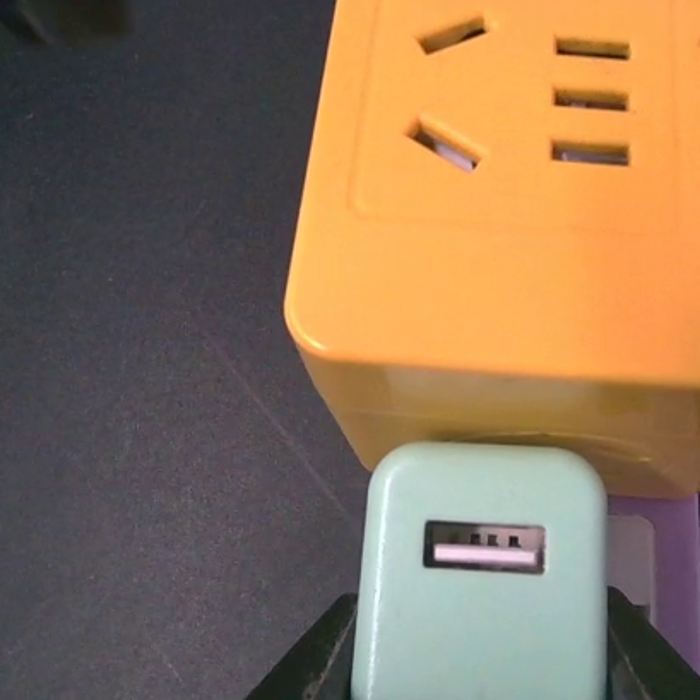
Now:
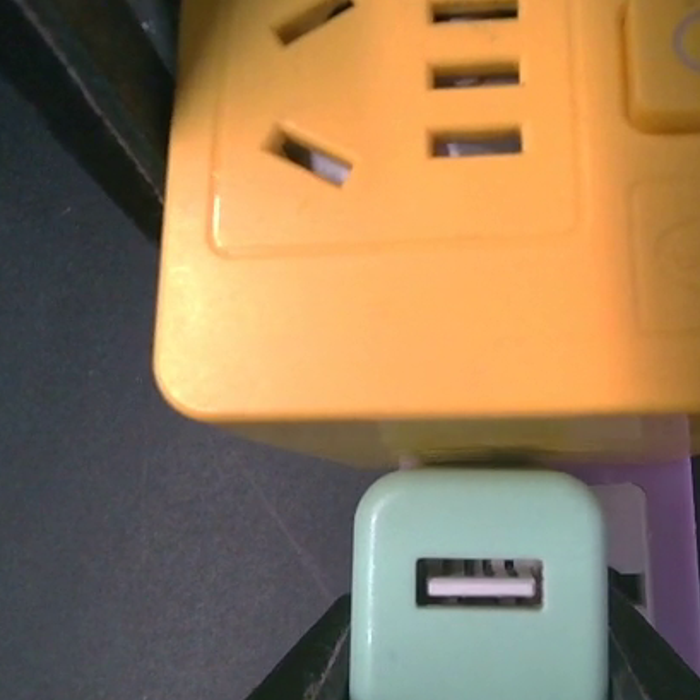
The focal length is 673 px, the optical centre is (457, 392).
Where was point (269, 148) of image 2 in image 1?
moved
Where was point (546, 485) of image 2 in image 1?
moved
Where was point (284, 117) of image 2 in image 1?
moved
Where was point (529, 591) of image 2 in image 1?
moved
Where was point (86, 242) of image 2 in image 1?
[52, 147]
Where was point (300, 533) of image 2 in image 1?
[284, 415]
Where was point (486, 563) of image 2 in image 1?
moved
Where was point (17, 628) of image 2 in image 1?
[1, 521]
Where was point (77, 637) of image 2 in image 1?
[63, 526]
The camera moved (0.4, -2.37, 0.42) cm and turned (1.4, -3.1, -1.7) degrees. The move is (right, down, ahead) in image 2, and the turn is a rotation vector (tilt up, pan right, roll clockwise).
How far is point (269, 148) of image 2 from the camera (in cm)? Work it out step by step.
Match in image 1: it moved, so can't triangulate
Depth by eye ~ 5.8 cm
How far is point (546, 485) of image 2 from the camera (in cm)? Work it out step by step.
Match in image 1: it moved, so can't triangulate
Depth by eye ~ 7.0 cm
